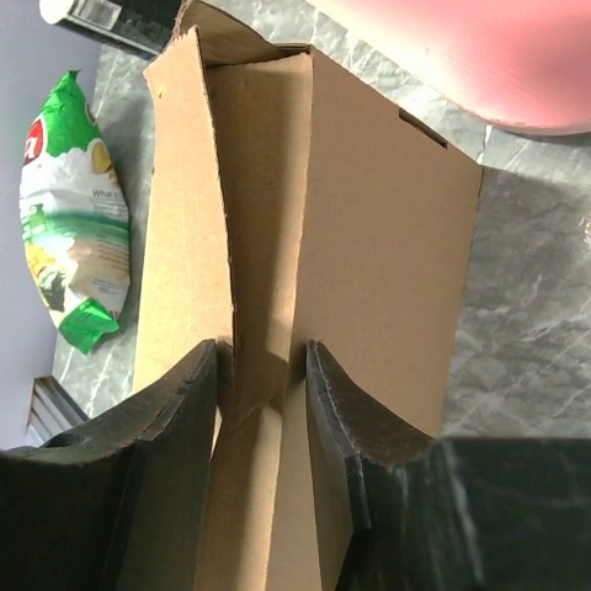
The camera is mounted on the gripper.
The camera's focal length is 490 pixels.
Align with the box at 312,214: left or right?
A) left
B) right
B) right
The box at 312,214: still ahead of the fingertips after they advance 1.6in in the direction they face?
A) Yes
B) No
B) No
